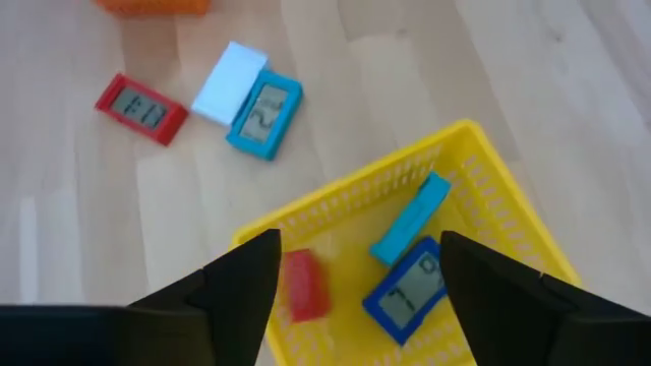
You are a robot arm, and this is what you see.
(1) From the camera's point of view, is pixel (x=505, y=185) or the red block at (x=141, y=108) farther away? Reply in plain English.
Solution: The red block at (x=141, y=108), by depth.
(2) What distance is pixel (x=217, y=154) from the camera at? Reply in plain English.
Solution: 25.2 centimeters.
(3) What's the depth of pixel (x=257, y=229) in this frame? Reply in plain English.
Solution: Its depth is about 17.7 centimeters.
